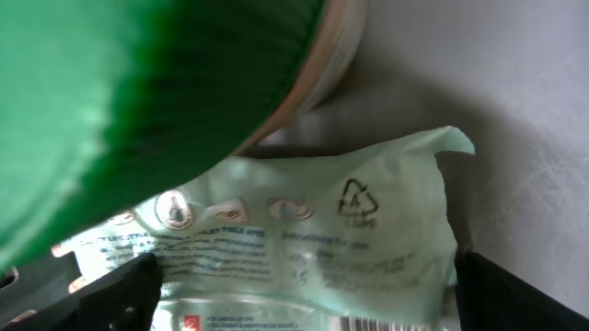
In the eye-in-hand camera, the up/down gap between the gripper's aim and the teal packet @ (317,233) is 0.9 inches up.
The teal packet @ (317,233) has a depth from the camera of 3.0 inches.
